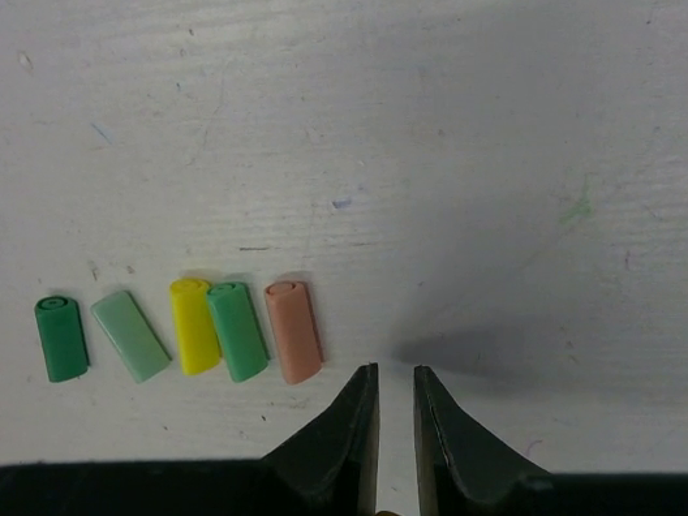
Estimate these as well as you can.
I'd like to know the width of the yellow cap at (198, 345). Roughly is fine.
0.01 metres
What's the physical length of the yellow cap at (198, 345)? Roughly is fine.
0.03 metres
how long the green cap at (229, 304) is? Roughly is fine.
0.03 metres
